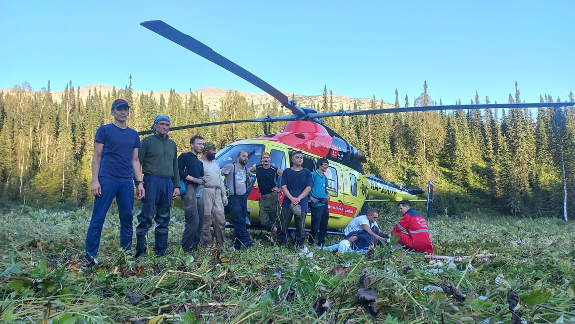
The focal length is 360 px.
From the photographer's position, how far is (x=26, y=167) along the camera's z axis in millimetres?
48938

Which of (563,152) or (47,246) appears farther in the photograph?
(563,152)

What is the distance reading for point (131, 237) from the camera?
4.16 meters

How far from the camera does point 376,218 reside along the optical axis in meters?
6.55

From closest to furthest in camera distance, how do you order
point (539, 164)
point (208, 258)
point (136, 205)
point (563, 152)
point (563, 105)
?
point (208, 258) → point (563, 105) → point (136, 205) → point (563, 152) → point (539, 164)

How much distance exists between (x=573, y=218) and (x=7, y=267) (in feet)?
162

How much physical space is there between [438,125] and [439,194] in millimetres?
19765

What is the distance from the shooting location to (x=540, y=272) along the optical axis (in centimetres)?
334

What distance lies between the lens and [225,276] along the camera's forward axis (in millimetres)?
2547

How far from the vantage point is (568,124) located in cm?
4609

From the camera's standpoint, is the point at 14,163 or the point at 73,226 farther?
the point at 14,163

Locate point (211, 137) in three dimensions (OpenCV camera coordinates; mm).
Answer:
(-11184, -3643, 52750)

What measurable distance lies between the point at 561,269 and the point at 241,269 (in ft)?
9.83

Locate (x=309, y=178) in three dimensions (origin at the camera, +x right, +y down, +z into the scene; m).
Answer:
(0.37, 0.28, 6.03)

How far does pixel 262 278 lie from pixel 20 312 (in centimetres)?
135

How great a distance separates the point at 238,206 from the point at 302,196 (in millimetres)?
1050

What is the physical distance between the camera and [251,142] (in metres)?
6.99

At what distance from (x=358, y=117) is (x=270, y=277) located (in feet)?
227

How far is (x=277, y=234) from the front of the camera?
6.32m

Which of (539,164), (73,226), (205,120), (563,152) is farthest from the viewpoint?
(205,120)

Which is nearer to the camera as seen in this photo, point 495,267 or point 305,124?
point 495,267

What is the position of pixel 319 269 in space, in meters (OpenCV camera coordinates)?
(0.22, 0.75, 2.51)

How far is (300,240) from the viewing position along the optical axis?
20.0ft
